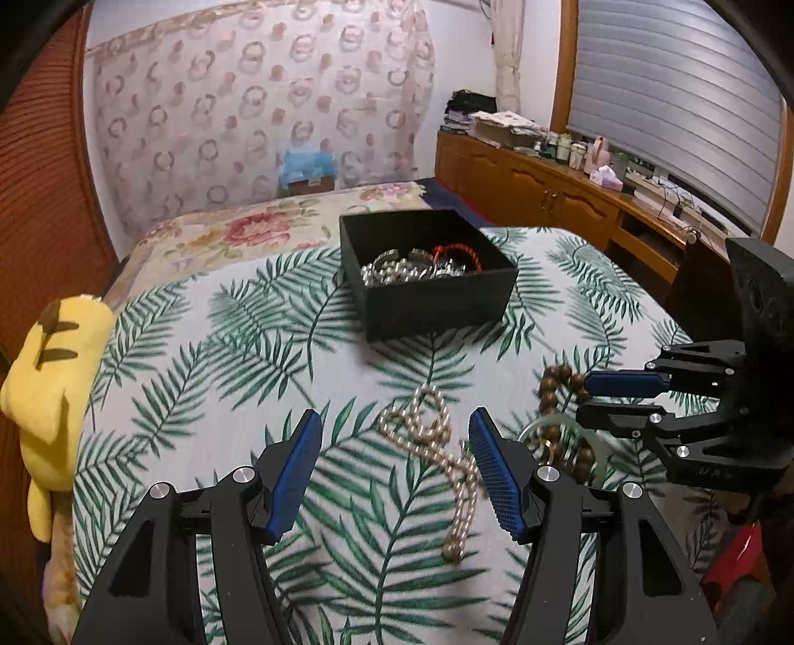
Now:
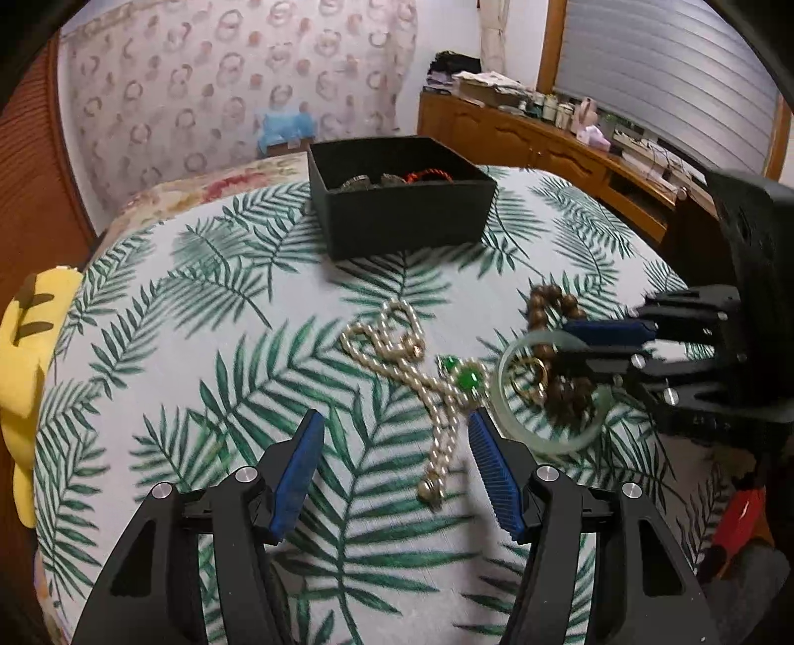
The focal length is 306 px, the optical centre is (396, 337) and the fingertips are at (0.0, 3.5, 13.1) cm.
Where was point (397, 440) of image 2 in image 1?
[427, 510]
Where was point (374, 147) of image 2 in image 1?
[403, 220]
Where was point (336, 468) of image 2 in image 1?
[375, 532]
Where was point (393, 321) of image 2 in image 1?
[424, 405]
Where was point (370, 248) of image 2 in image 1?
[401, 330]
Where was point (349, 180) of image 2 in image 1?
[380, 256]
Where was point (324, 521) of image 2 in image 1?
[364, 573]
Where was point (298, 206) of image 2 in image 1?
[331, 276]
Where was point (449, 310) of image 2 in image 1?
[472, 394]
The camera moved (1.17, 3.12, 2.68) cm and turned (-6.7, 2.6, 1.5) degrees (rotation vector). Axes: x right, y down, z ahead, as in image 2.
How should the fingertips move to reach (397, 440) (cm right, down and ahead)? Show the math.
In image 1: (427, 510)
Lens distortion: too large to triangulate
Estimated depth: about 13.8 cm
Right of the camera: about 0.1 cm
Down from the camera: about 4.8 cm
From the fingertips = (right, down, depth) - fingertips = (0.1, 4.8, 13.8) - (0.0, 3.5, 13.1) = (0.1, 1.3, 0.7) cm
Is that point where the fingertips would close? maybe
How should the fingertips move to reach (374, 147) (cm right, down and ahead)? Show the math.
In image 1: (403, 220)
Lens distortion: too large to triangulate
Estimated depth: about 25.8 cm
Right of the camera: about -2.2 cm
Down from the camera: about -18.8 cm
From the fingertips = (right, down, depth) - fingertips = (-2.2, -18.8, 25.8) - (0.0, 3.5, 13.1) = (-2.2, -22.3, 12.7) cm
Is that point where the fingertips would close? no
